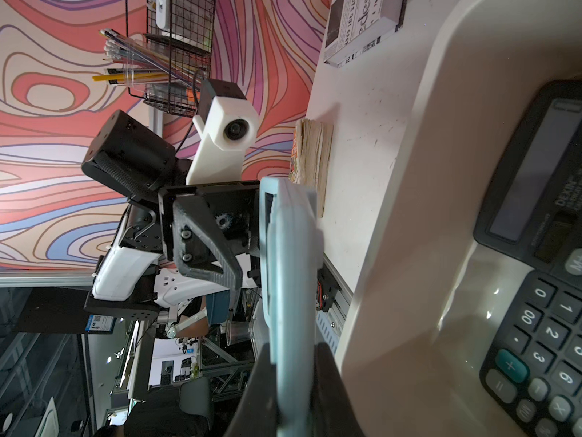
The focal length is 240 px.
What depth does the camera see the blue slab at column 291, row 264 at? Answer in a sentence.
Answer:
The camera depth at the blue slab at column 291, row 264 is 6.8 centimetres.
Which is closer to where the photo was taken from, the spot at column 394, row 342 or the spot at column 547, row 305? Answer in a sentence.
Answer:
Of the spot at column 394, row 342 and the spot at column 547, row 305, the shallower in depth is the spot at column 547, row 305.
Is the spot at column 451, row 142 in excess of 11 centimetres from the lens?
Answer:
Yes
